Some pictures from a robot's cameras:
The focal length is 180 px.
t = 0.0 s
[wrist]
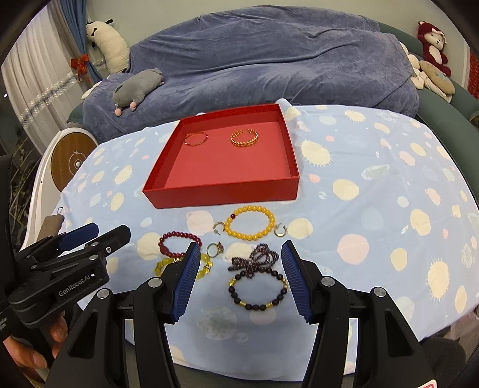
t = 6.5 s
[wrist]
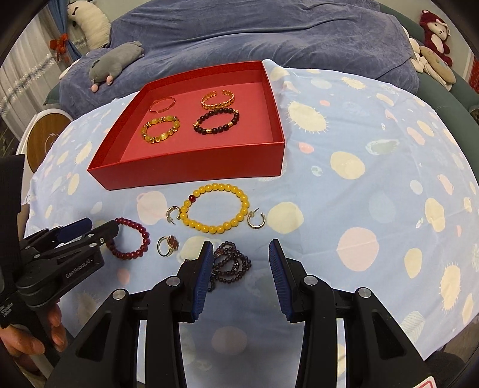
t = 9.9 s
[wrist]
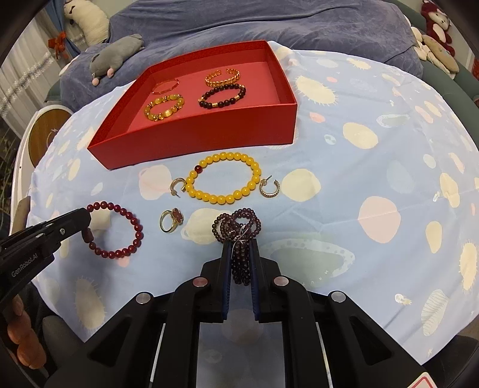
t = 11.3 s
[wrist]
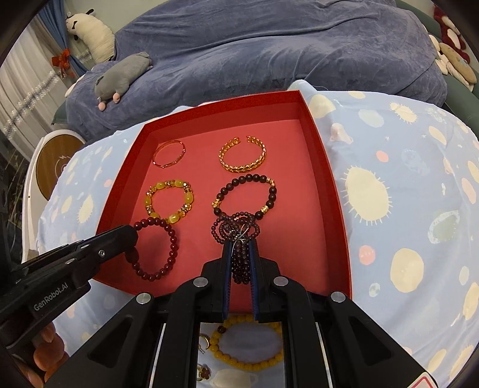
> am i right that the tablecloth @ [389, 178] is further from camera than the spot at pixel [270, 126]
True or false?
False.
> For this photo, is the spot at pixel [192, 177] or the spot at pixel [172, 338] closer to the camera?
The spot at pixel [172, 338].
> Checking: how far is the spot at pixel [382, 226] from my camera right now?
14.3 centimeters.
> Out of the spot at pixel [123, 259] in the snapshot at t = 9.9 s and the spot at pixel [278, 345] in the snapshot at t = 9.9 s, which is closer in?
The spot at pixel [278, 345] in the snapshot at t = 9.9 s.
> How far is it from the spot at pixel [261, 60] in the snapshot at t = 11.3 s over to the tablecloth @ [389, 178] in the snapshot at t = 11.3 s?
66.5 centimeters.
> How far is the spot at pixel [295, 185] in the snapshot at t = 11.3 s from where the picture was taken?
18.9 centimeters.
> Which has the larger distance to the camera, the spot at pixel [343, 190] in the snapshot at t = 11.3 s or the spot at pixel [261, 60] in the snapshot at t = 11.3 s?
The spot at pixel [261, 60] in the snapshot at t = 11.3 s.
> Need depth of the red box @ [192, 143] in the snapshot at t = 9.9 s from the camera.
17.5 centimeters.
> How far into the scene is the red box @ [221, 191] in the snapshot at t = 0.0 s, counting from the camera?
26.1 centimeters.
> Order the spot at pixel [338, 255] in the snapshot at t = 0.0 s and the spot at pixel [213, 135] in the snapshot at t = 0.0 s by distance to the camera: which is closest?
The spot at pixel [338, 255] in the snapshot at t = 0.0 s.
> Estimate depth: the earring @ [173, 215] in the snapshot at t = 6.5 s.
18.9 centimeters.
